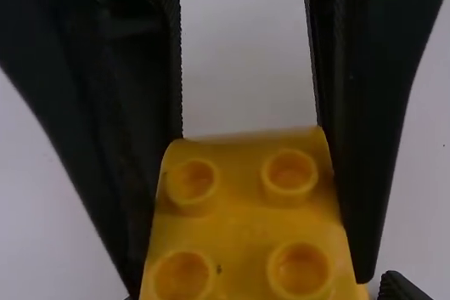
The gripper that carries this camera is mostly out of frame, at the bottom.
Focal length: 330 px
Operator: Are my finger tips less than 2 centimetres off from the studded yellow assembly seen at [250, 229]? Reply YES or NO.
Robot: NO
